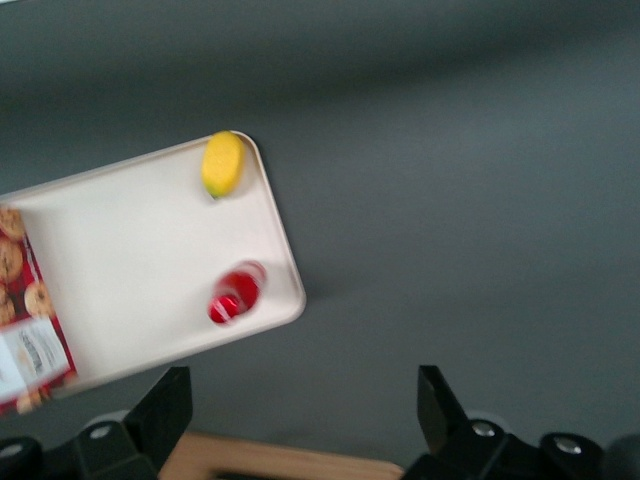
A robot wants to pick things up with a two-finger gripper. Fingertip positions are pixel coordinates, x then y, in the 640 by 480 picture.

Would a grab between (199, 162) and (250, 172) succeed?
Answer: Yes

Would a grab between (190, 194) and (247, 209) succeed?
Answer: No

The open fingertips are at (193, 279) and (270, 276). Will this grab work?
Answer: No

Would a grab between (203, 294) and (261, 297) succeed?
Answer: Yes

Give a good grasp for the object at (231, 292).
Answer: [[220, 276], [246, 323]]

